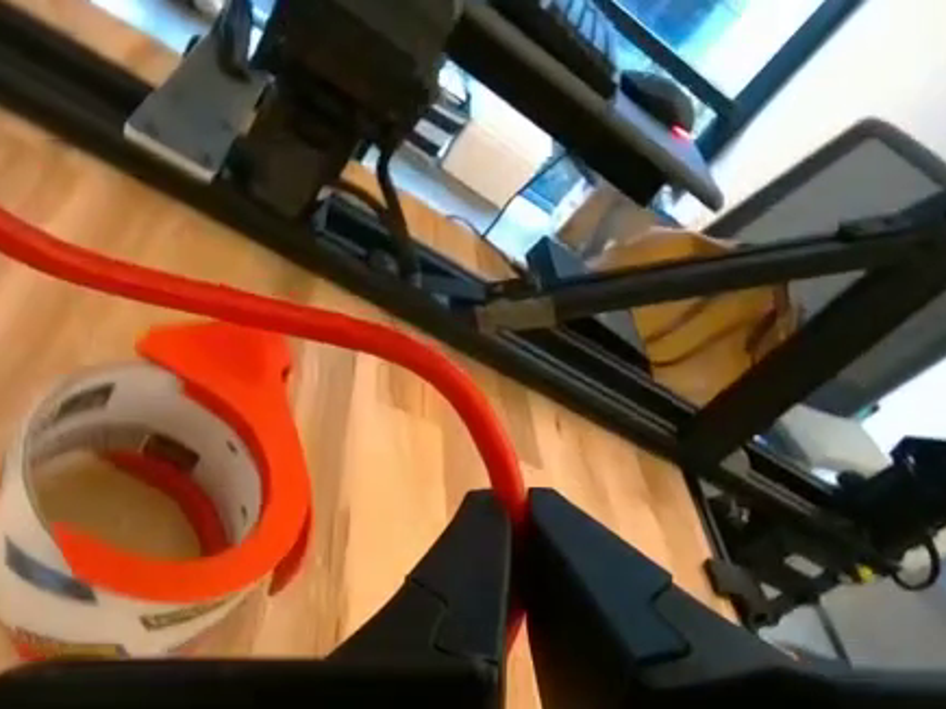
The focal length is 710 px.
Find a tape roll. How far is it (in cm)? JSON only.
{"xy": [179, 414], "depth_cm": 24.1}
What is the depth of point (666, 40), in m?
2.97
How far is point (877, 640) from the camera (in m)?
2.48
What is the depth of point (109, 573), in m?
0.18
